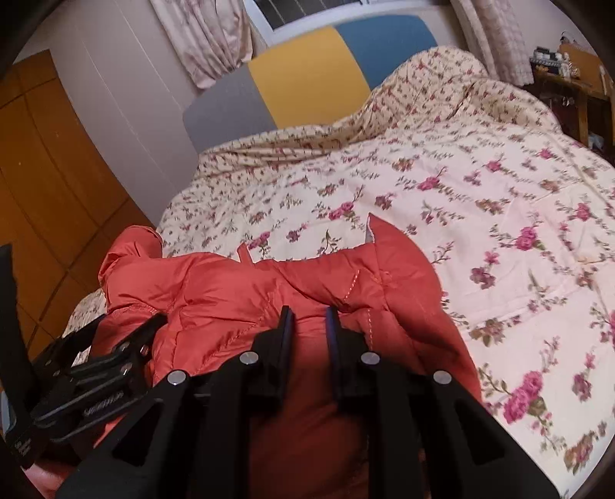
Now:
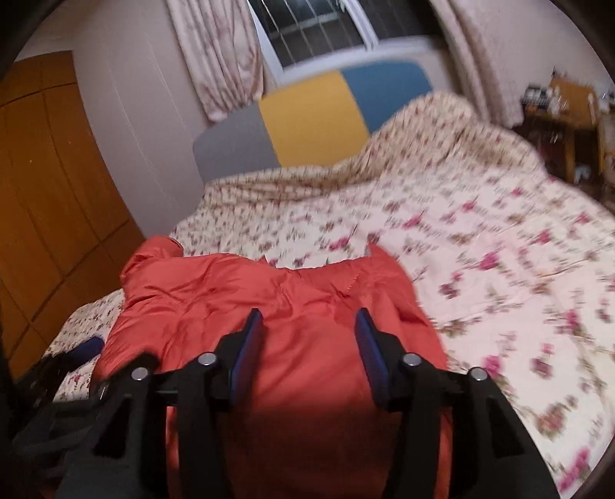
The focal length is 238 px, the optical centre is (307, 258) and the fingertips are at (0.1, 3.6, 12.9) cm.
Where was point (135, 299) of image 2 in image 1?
[113, 307]
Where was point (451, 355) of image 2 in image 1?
[485, 370]
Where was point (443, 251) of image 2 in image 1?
[472, 221]
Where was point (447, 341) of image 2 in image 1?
[482, 351]
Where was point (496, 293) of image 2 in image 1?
[536, 283]
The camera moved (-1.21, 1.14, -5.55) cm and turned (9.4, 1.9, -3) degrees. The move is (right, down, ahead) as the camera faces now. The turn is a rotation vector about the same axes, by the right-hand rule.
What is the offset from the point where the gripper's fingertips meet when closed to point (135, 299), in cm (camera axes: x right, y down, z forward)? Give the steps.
Same point in image 1: (113, 307)
Lens distortion: too large to triangulate
Depth by eye ≈ 17.4 cm
Right of the camera ≈ -15.8 cm
Down from the camera ≈ 3.9 cm
Offset = (right, down, depth) − fingertips = (-15.8, 3.9, 17.4) − (0.1, 3.6, 12.9) = (-15.9, 0.3, 4.5) cm
Between the fingers? no
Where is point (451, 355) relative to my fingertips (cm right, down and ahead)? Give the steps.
Same point in image 1: (485, 370)
Lens distortion: too large to triangulate
Depth by eye ≈ 14.0 cm
Right of the camera ≈ 10.5 cm
Down from the camera ≈ 7.1 cm
Offset = (right, down, depth) − fingertips = (10.5, 7.1, 14.0) − (0.1, 3.6, 12.9) = (10.4, 3.5, 1.1) cm
Between the fingers? no
